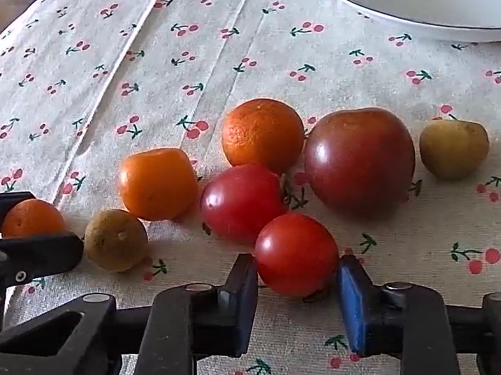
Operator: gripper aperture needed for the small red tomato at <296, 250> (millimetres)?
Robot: 27
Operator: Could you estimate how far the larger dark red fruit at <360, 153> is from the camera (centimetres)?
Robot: 15.8
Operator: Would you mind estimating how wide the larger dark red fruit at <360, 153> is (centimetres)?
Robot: 4.0
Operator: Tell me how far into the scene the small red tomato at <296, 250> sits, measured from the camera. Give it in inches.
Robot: 5.9
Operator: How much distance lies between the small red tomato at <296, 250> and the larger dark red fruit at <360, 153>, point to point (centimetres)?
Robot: 3.9
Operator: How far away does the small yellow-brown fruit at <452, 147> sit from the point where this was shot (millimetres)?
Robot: 169
